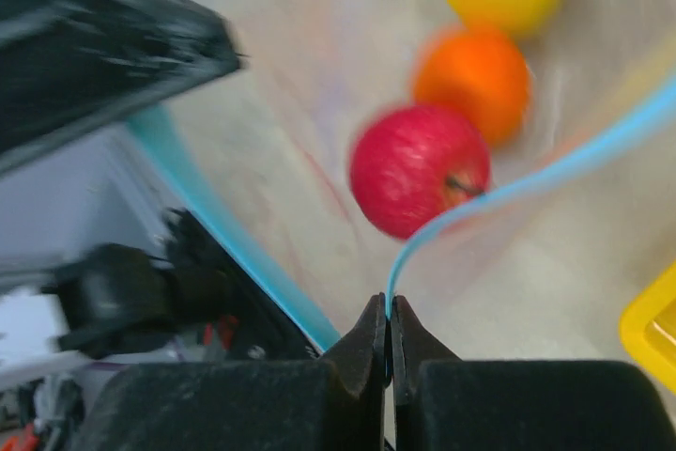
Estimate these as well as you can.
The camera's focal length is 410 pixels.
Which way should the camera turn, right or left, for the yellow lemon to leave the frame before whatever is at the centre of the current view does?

Left

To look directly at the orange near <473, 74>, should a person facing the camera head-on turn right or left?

Left

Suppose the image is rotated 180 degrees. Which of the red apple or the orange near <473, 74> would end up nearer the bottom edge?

The orange

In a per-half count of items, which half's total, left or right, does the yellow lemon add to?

Right

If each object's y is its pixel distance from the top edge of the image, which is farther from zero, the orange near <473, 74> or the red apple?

The red apple

